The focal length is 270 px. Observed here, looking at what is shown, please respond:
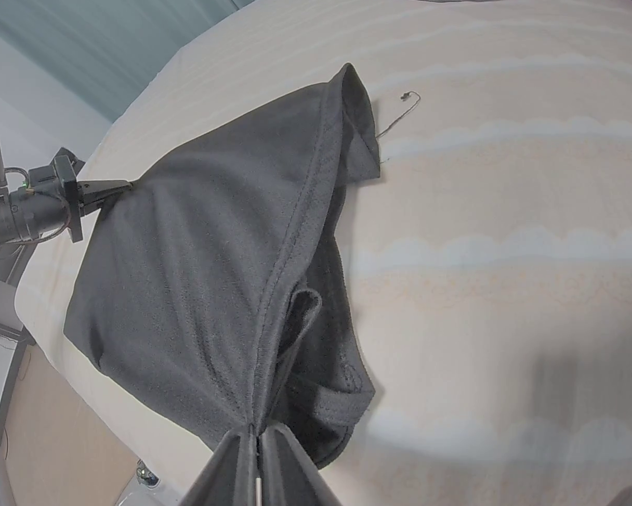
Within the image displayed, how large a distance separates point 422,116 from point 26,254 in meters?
2.449

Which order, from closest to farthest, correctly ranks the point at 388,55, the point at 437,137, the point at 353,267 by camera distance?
1. the point at 353,267
2. the point at 437,137
3. the point at 388,55

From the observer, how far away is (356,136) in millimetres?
159

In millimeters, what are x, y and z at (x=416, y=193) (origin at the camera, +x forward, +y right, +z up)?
(142, 53, 31)

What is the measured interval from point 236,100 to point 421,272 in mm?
309

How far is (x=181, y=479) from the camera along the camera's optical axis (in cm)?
10.7

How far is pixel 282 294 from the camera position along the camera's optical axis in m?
0.116

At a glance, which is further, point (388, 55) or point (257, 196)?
point (388, 55)

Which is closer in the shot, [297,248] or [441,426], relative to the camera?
[441,426]

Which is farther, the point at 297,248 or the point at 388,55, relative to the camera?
the point at 388,55

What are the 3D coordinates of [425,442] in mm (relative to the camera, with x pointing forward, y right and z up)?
(83, 43, -66)

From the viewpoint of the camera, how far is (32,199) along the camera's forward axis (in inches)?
7.17

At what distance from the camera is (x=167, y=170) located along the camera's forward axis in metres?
0.230

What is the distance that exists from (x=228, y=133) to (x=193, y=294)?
0.455 feet

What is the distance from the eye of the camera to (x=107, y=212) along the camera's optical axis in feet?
0.843

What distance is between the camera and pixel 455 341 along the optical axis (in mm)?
99

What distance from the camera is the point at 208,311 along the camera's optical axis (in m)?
0.135

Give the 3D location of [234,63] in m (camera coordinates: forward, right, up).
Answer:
(0.411, -0.124, 0.335)

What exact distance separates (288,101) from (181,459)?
0.809 feet

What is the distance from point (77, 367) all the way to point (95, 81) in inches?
96.18

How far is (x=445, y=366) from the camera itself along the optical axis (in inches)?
3.77

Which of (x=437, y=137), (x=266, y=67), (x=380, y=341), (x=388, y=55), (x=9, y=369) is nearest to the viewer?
(x=380, y=341)

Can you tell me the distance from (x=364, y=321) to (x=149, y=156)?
418 mm
